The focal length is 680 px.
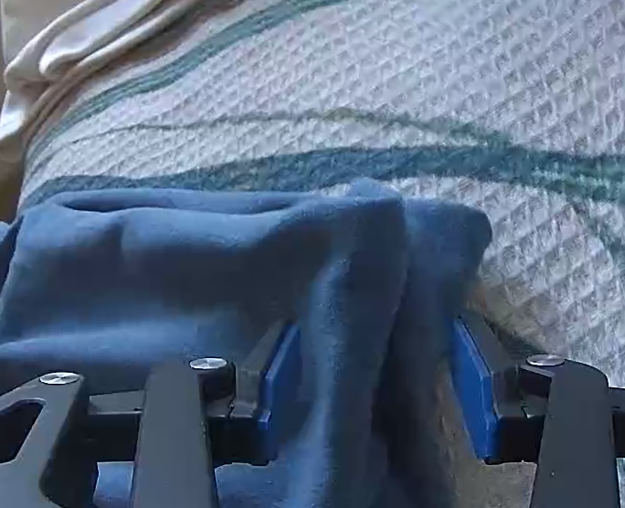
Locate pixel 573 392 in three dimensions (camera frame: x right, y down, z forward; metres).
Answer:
(0.035, 0.020, 0.087)

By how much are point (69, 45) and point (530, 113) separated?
319 mm

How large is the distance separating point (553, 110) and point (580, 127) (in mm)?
13

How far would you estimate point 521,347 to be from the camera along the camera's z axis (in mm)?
201

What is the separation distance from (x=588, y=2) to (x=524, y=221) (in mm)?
92

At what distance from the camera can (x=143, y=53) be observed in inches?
15.73

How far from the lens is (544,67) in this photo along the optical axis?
232 mm

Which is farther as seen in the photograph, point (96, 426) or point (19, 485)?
point (96, 426)

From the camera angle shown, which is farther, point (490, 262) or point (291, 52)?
point (291, 52)

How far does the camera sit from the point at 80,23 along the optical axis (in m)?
0.427

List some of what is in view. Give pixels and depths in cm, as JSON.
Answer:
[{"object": "striped bedspread", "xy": [557, 48], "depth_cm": 23.2}]

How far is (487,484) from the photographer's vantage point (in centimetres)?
17.6

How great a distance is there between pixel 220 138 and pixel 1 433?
0.243 metres

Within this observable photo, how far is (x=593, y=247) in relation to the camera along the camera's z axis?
19.9cm

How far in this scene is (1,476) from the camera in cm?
6.8

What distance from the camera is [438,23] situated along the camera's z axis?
0.269m

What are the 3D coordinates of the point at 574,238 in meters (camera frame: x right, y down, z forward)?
(0.082, -0.004, 0.204)

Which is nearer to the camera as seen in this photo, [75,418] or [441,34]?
[75,418]
